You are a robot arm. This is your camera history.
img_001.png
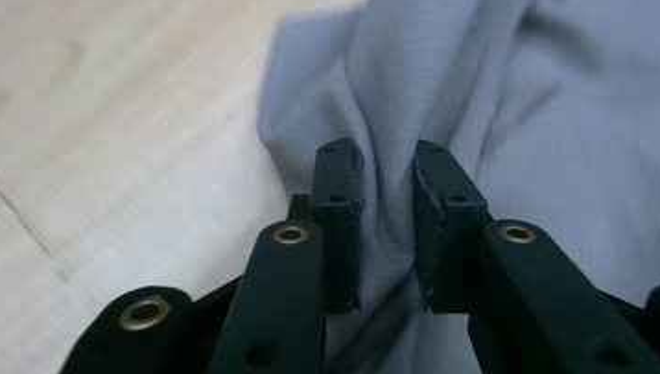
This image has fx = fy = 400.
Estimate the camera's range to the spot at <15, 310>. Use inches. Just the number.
5.2
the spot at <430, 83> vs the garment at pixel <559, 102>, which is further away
garment at pixel <559, 102>
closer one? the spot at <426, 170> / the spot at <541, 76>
spot at <426, 170>
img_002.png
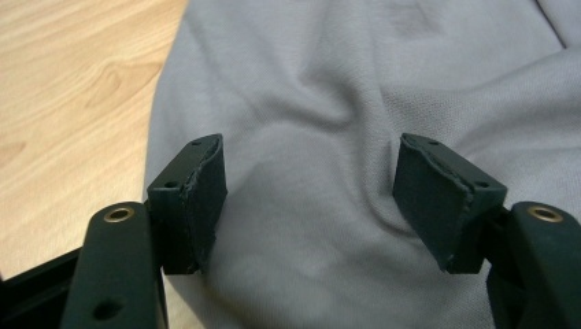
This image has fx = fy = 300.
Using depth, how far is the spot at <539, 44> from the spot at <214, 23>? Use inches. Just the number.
6.9
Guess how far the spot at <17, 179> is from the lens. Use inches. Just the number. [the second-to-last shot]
5.8
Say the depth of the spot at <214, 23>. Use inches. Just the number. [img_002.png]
6.4
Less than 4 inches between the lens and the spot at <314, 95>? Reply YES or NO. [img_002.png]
NO
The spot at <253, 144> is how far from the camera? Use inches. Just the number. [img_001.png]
5.8
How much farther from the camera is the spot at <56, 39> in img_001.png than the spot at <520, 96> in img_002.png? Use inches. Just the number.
2.0
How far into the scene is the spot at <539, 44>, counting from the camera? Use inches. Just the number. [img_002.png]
6.2
